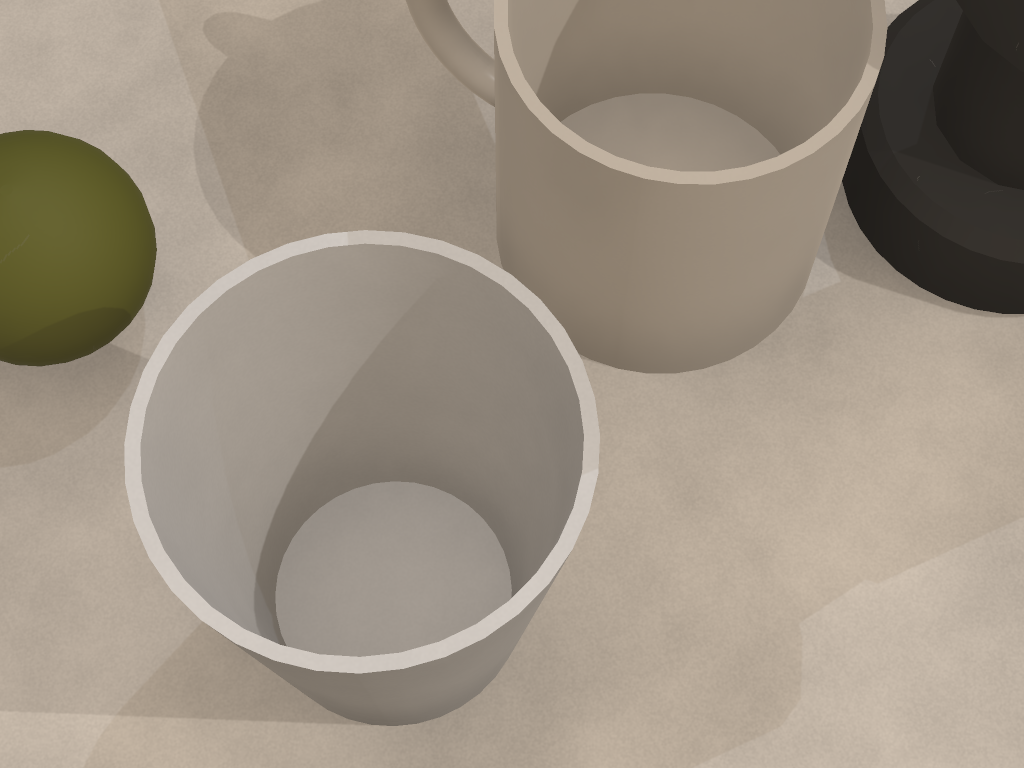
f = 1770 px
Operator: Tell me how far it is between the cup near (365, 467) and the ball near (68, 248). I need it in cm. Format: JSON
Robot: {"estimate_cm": 8.5}
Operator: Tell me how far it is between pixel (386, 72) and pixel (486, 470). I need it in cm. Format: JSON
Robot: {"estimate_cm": 13.2}
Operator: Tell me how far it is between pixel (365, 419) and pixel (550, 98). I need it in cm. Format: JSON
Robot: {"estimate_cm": 10.6}
